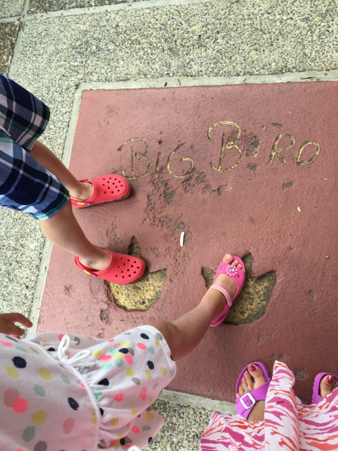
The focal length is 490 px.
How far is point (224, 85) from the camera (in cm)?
127.0
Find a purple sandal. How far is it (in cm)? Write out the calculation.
Pixel: (253, 395)
Endpoints: (241, 415), (264, 365)
Apparent span = √((264 - 241)² + (415 - 365)²) = 55 px
Physical span ≈ 12.1 cm
Depth = focal length · physical span / apparent span = 490 · 12.1 / 55 = 107.8 cm
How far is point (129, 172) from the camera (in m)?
1.289
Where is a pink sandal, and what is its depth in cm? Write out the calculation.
Pixel: (117, 268)
Endpoints: (75, 264), (145, 268)
Apparent span = √((145 - 75)² + (268 - 264)²) = 70 px
Physical span ≈ 17.1 cm
Depth = focal length · physical span / apparent span = 490 · 17.1 / 70 = 119.7 cm
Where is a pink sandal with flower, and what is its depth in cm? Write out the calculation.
Pixel: (237, 280)
Endpoints: (218, 324), (237, 257)
Apparent span = √((237 - 218)² + (324 - 257)²) = 70 px
Physical span ≈ 16.3 cm
Depth = focal length · physical span / apparent span = 490 · 16.3 / 70 = 114.1 cm
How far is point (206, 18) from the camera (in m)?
1.330
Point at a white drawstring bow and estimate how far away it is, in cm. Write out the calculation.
Pixel: (75, 357)
Endpoints: (58, 345), (91, 366)
Apparent span = √((91 - 58)² + (366 - 345)²) = 39 px
Physical span ≈ 6.6 cm
Depth = focal length · physical span / apparent span = 490 · 6.6 / 39 = 82.9 cm
